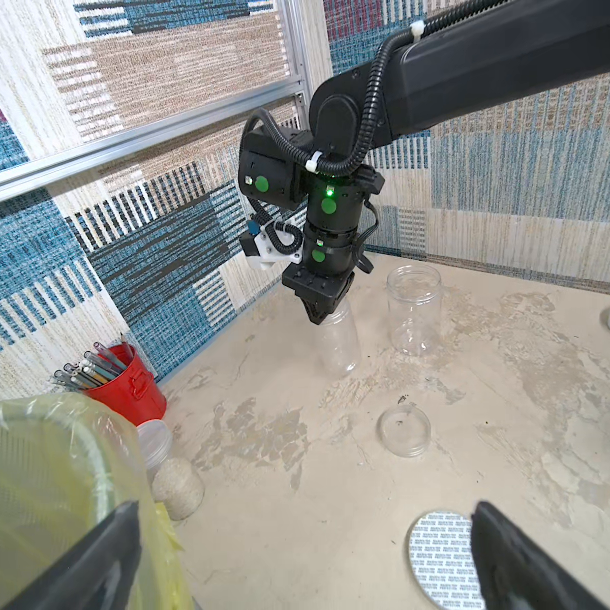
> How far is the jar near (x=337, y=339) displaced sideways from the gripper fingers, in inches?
Measured sideways from the fingers, the position of the jar near (x=337, y=339) is 1.7 inches right.
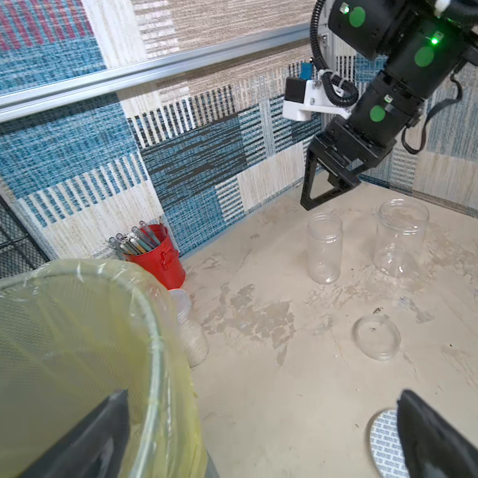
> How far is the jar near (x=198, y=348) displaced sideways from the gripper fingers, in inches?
Measured sideways from the fingers, the position of the jar near (x=198, y=348) is 4.3 inches left.
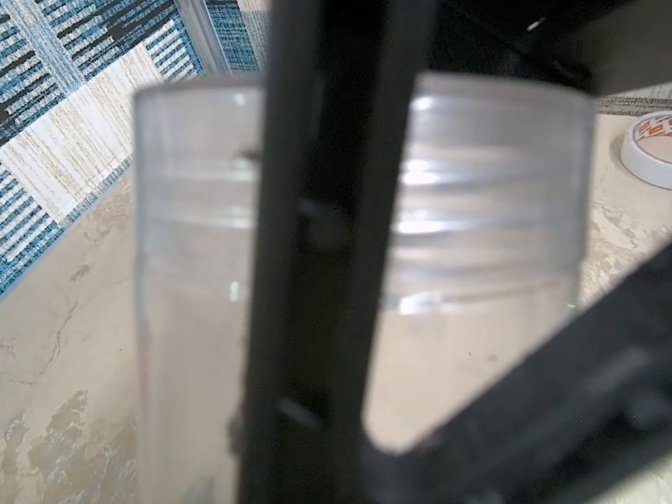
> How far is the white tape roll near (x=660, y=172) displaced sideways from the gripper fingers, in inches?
Measured sideways from the fingers, the position of the white tape roll near (x=660, y=172) is 11.4 inches right.
